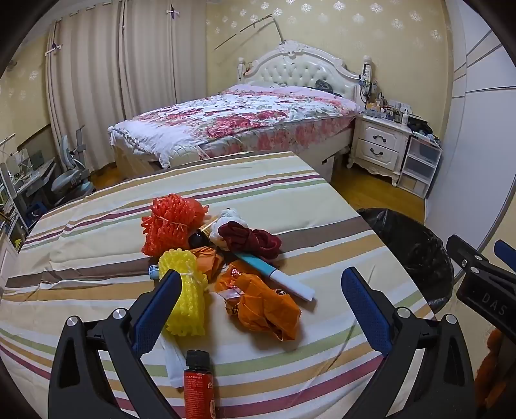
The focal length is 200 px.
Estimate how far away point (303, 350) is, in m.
0.140
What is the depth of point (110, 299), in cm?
16.9
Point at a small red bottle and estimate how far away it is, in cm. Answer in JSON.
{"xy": [199, 380], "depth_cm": 10.5}
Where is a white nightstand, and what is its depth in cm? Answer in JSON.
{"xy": [380, 141], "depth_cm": 142.7}
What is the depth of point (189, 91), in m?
2.495
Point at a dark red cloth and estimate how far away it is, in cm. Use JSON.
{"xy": [260, 243], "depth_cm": 21.2}
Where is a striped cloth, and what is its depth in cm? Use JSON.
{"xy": [325, 374], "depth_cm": 11.9}
